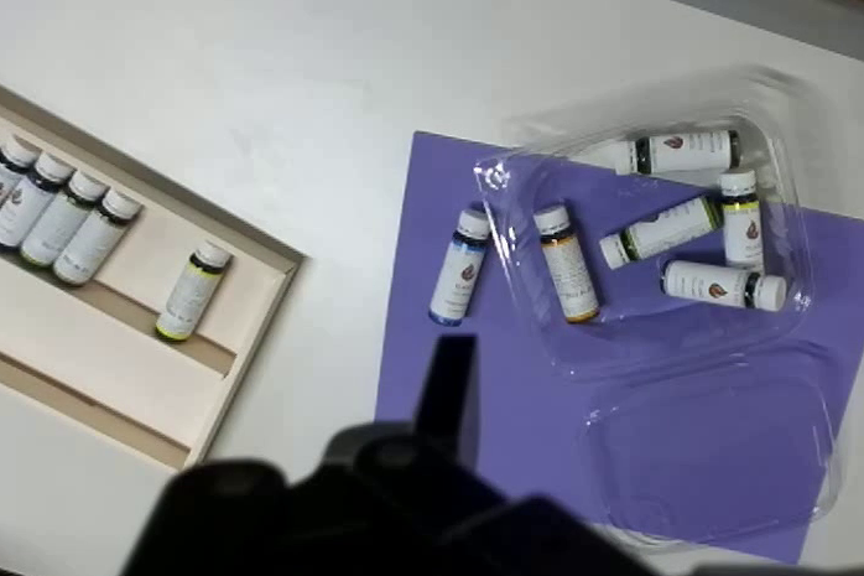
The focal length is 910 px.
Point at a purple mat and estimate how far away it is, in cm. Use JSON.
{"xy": [527, 427], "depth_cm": 65.2}
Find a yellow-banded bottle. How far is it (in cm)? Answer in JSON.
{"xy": [190, 292], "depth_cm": 61.6}
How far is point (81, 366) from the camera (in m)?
0.66
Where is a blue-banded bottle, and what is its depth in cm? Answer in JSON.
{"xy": [462, 269], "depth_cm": 60.0}
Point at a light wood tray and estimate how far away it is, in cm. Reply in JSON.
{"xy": [38, 393], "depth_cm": 65.4}
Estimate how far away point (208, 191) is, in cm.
62.0
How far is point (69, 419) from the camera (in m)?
0.65
